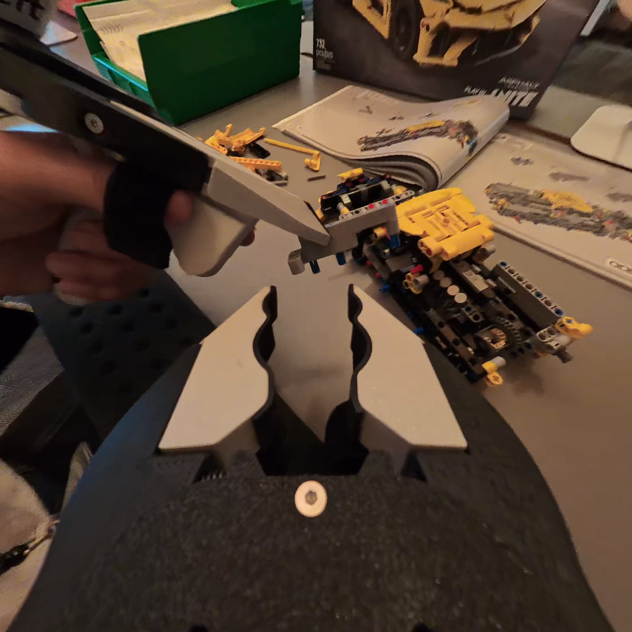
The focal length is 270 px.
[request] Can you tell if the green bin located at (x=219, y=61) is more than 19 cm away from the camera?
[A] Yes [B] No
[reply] [A]
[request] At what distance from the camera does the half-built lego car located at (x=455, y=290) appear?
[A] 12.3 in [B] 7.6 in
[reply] [B]
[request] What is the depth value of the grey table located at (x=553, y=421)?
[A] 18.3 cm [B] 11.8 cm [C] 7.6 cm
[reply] [A]
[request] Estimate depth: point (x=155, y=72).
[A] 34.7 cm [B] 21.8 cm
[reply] [A]
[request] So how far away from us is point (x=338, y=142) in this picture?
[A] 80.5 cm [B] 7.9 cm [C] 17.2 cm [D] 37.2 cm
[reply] [D]
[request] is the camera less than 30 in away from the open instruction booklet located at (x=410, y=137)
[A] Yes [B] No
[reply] [A]
